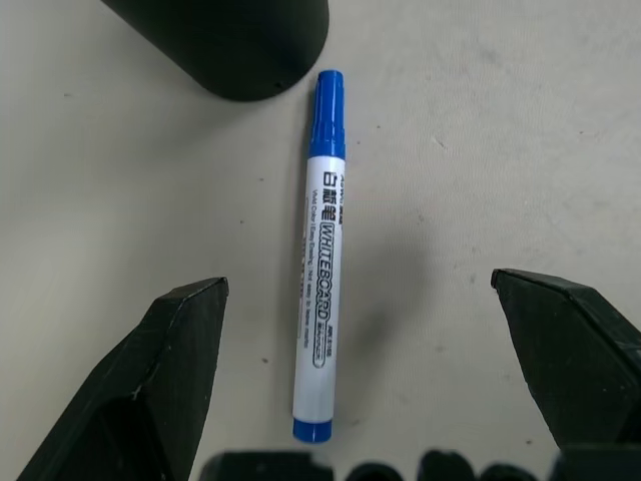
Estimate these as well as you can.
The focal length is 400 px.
Input: What distance is the white blue-capped whiteboard marker from the camera at? In meters, please. Reply in plain English.
Output: The white blue-capped whiteboard marker sits 0.131 metres from the camera.
Input: I'm curious how long the white blue-capped whiteboard marker is. In meters, please. Reply in plain English.
Output: The estimated length of the white blue-capped whiteboard marker is 0.126 metres.
Input: Width of the white blue-capped whiteboard marker please. In meters, please. Reply in plain English.
Output: To fit around the white blue-capped whiteboard marker, the fingers should spread 0.012 metres.
